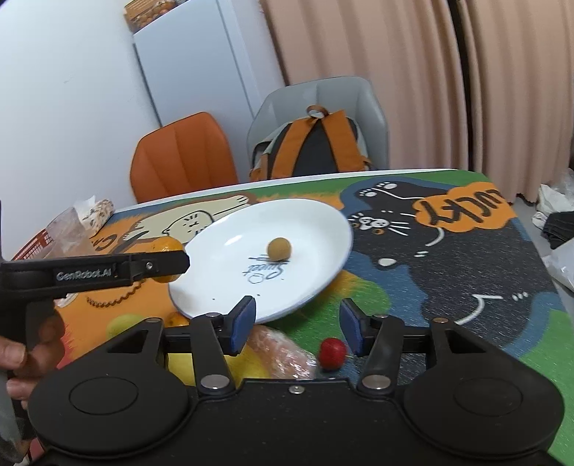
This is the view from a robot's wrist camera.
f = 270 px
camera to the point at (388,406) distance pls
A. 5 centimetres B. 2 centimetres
A
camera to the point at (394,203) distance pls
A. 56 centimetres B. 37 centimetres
B
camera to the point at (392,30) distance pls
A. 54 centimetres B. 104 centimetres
B
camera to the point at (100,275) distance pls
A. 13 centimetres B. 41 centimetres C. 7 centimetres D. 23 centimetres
A
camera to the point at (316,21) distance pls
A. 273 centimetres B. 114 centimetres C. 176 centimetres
B
